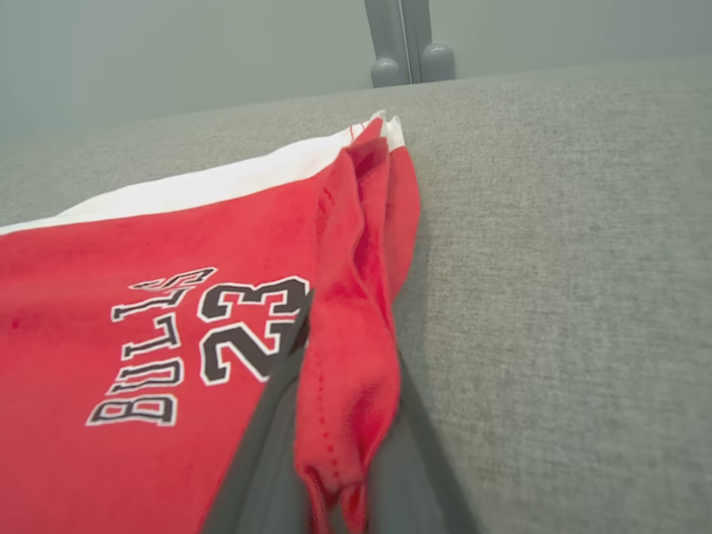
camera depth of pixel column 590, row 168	141 mm
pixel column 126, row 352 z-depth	109 mm
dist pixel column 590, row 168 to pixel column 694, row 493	101 mm
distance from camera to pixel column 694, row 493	80 mm
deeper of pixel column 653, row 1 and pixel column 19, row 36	Pixel column 19, row 36
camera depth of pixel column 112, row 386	103 mm
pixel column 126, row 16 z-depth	519 mm
